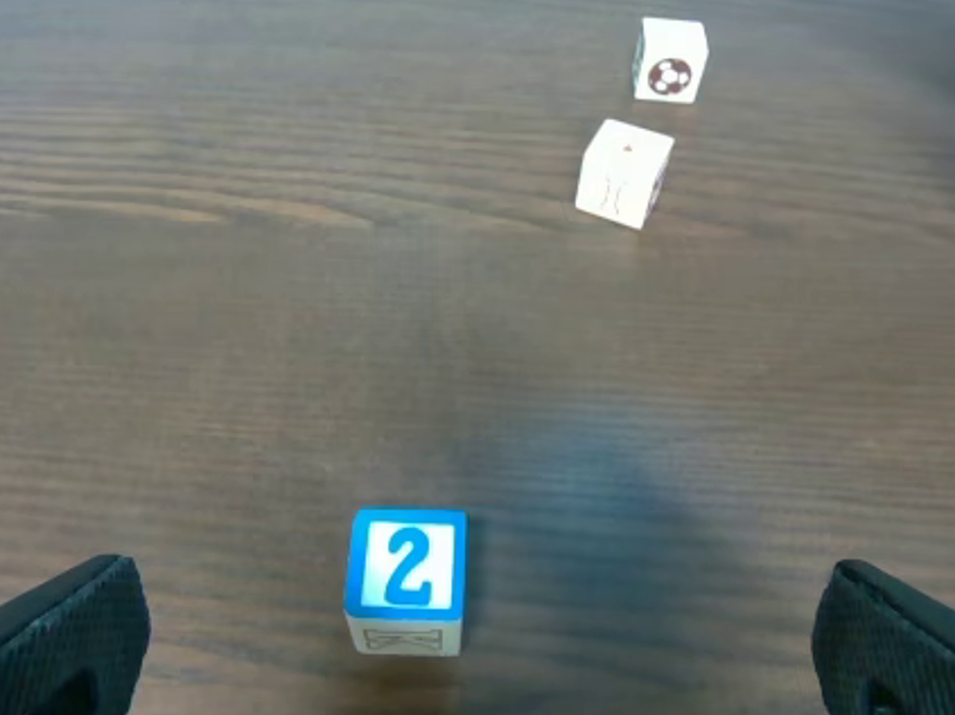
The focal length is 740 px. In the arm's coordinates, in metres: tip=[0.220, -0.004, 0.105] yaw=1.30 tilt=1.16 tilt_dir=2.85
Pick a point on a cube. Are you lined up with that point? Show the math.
Cube: pixel (628, 154)
Where the gripper would land if lowered vertically: below the picture
Gap right in the picture ≈ 0.066 m
Gap up in the picture ≈ 0.214 m
Picture right, in the arm's axes = (cos(yaw), sin(yaw)) = (cos(1.30), sin(1.30)) = (0.267, 0.964)
Picture up, in the arm's axes = (-sin(yaw), cos(yaw)) = (-0.964, 0.267)
Move = gap right · picture right + gap up · picture up = 0.066 · (0.267, 0.964) + 0.214 · (-0.964, 0.267) = (-0.189, 0.121) m
Target = tip + move = (0.220, -0.004) + (-0.189, 0.121) = (0.031, 0.117) m
Length of the move = √((-0.189)² + 0.121²) = 0.224 m
Lined up (within 0.02 m)? 0.224 ≥ 0.02, so no
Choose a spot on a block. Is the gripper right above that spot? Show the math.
Block: pixel (407, 540)
Where the gripper would land if lowered vertically: below the picture
Gap right in the picture ≈ -0.013 m
Gap up in the picture ≈ 0.047 m
Picture right, in the arm's axes = (cos(yaw), sin(yaw)) = (cos(1.30), sin(1.30)) = (0.267, 0.964)
Picture up, in the arm's axes = (-sin(yaw), cos(yaw)) = (-0.964, 0.267)
Move = gap right · picture right + gap up · picture up = -0.013 · (0.267, 0.964) + 0.047 · (-0.964, 0.267) = (-0.049, 0.000) m
Target = tip + move = (0.220, -0.004) + (-0.049, 0.000) = (0.171, -0.004) m
Length of the move = √((-0.049)² + 0.000²) = 0.049 m
Lined up (within 0.02 m)? 0.049 ≥ 0.02, so no
